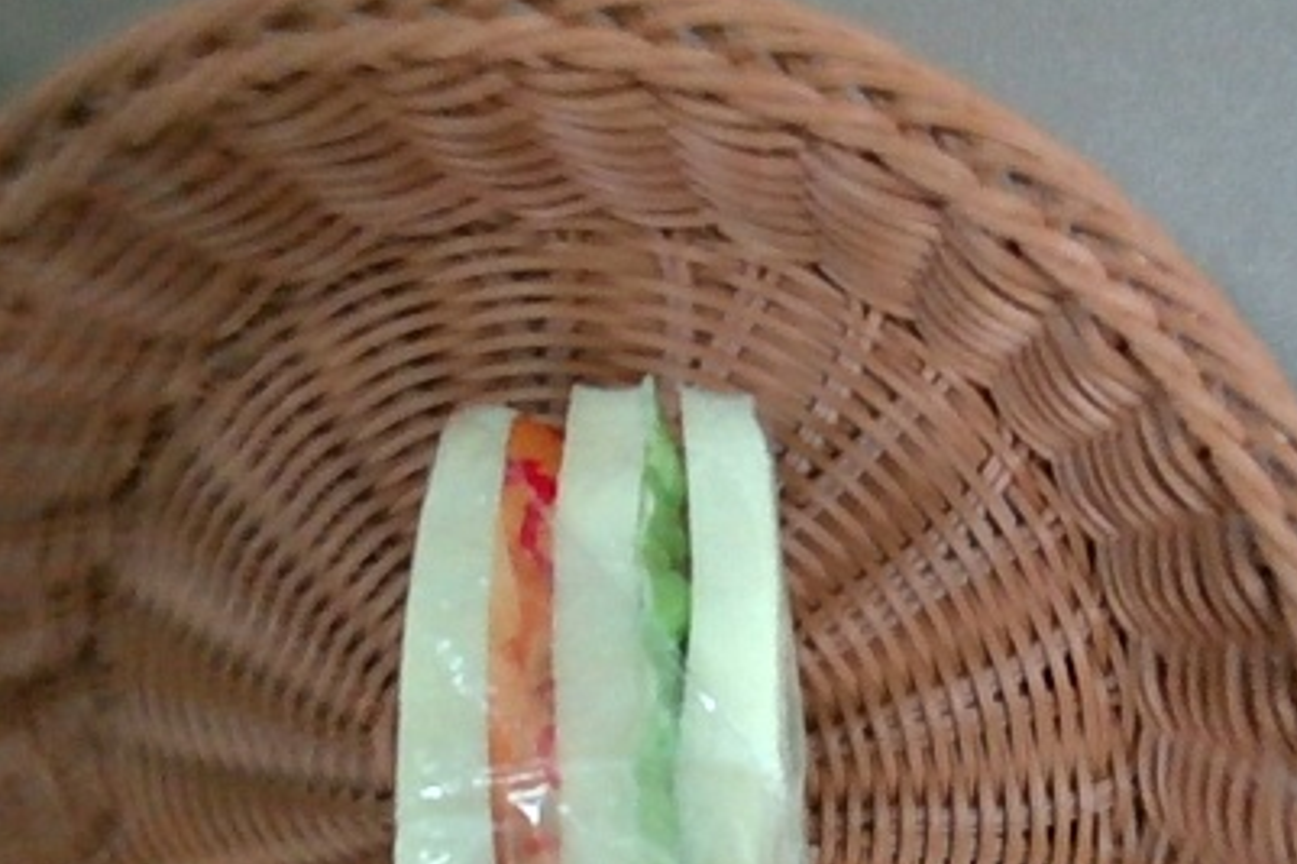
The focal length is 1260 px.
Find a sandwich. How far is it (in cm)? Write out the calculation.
Location: (596, 807)
Edge pixels: (396, 852), (803, 852)
Span in the image = 803 - 396 = 407 px
Physical span ~ 4.4 cm
Distance from the camera = focal length * physical span / span in the image = 1260 * 4.4 / 407 = 13.6 cm
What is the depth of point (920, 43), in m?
0.219
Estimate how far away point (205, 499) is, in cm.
24.1
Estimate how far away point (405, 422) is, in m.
0.236
